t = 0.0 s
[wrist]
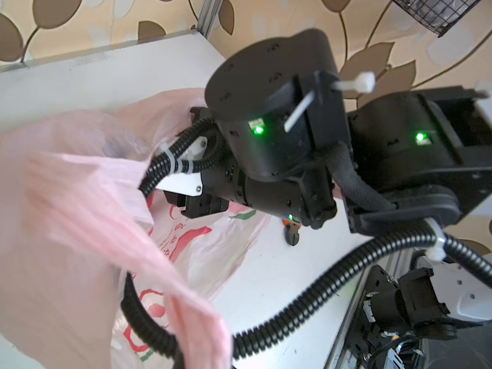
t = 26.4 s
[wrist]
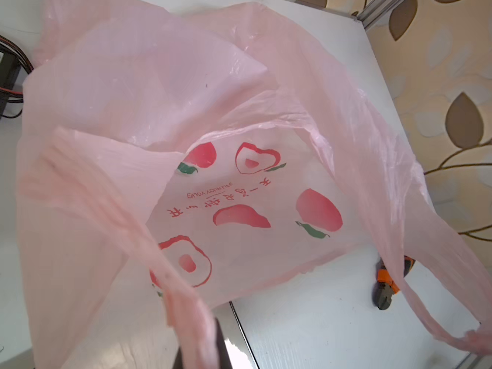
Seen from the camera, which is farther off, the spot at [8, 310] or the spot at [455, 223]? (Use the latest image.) spot at [455, 223]
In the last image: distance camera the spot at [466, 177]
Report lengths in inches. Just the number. 24.6
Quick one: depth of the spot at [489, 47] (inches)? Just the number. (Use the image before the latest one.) 20.6
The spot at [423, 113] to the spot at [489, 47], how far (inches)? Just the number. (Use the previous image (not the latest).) 20.9
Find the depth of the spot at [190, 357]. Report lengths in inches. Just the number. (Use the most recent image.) 2.7
